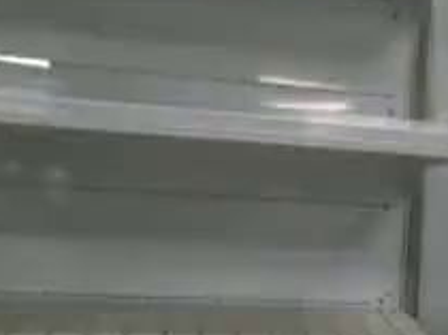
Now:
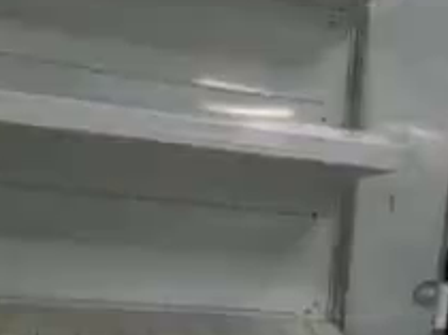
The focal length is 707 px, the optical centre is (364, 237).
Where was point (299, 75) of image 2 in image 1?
[364, 70]
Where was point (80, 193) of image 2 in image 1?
[160, 193]
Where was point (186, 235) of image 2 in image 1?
[262, 230]
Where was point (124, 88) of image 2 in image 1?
[198, 91]
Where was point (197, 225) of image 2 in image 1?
[271, 220]
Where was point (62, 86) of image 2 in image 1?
[140, 92]
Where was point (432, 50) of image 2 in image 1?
out of view
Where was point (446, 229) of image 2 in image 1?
out of view
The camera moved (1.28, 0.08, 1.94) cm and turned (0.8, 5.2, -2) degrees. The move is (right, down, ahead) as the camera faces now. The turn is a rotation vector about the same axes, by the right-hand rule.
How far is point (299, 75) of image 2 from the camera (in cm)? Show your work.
In image 1: (364, 70)
Lens distortion: small
With the camera's turn undone = (364, 70) rotated by (-0.8, -5.2, 2) degrees = (305, 79)
Shift in x = 305 - 299 = 6 px, too small to triangulate
Depth by eye ~ 142.2 cm
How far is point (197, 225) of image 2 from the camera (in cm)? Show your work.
In image 1: (271, 220)
Lens distortion: small
With the camera's turn undone = (271, 220) rotated by (-0.8, -5.2, 2) degrees = (205, 225)
Shift in x = 205 - 197 = 8 px, too small to triangulate
Depth by eye ~ 135.8 cm
